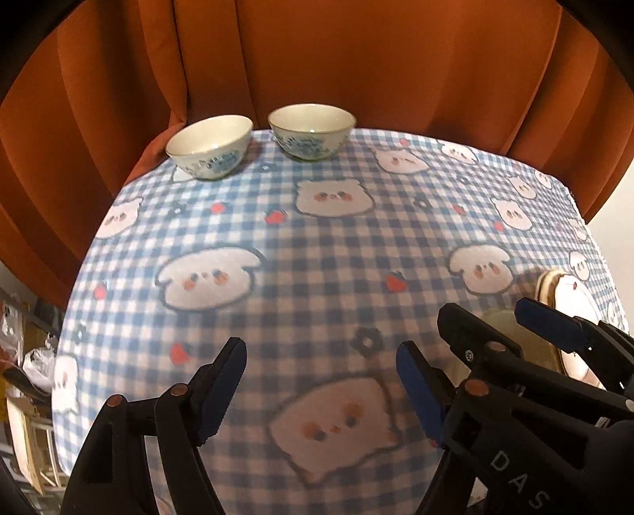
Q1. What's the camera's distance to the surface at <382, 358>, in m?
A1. Roughly 0.202 m.

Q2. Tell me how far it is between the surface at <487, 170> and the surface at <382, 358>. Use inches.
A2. Roughly 18.8 in.

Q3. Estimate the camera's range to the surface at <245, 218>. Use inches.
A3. Roughly 10.9 in.

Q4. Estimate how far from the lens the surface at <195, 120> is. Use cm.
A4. Roughly 34.0 cm.

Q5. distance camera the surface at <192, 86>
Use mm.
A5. Roughly 269 mm.

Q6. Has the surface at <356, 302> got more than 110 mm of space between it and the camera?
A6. Yes.

